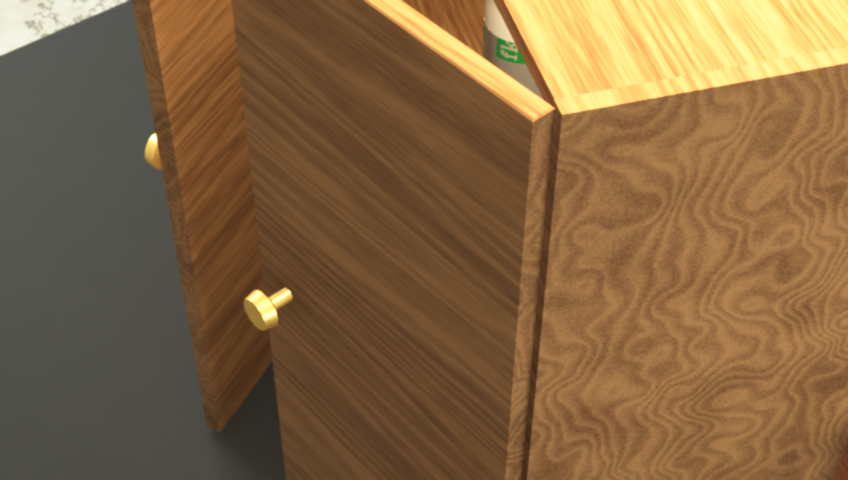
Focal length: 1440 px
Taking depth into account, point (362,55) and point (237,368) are 55.4 centimeters apart.
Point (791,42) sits 68.1 centimeters from the camera.
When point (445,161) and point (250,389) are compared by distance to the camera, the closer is point (445,161).
